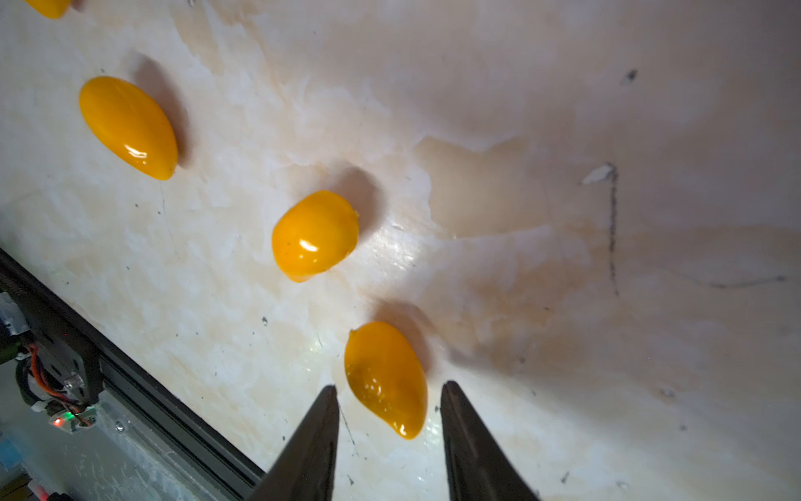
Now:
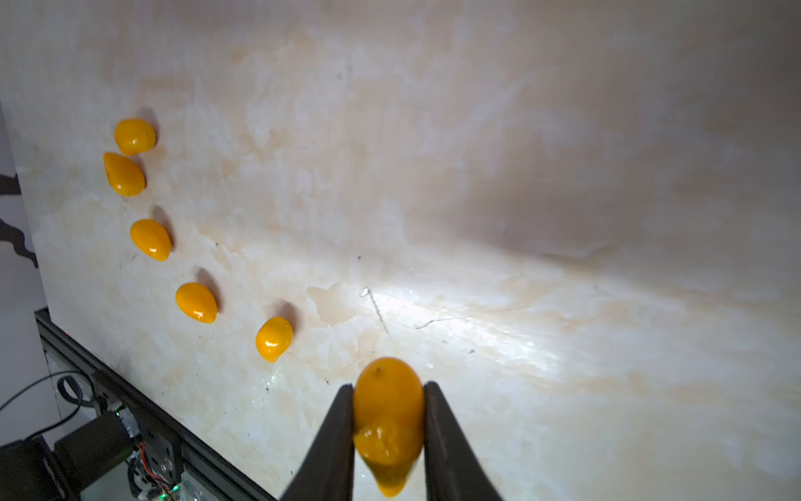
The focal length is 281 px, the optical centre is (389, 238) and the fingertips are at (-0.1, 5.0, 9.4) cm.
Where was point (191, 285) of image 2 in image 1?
[120, 87]
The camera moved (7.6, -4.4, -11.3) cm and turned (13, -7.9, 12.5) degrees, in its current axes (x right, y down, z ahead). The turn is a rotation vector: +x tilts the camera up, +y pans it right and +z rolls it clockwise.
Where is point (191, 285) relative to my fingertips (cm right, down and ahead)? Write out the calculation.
In image 1: (120, 87)
Lens distortion: small, but non-square pixels can throw off triangulation
Depth by eye: about 24.1 cm
Right of the camera: about -17.0 cm
Down from the camera: about 3.8 cm
From the fingertips = (right, down, depth) - fingertips = (-17.0, 3.8, 24.1) - (-0.1, 5.0, 9.4) = (-16.9, -1.2, 14.7) cm
Between the fingers? no
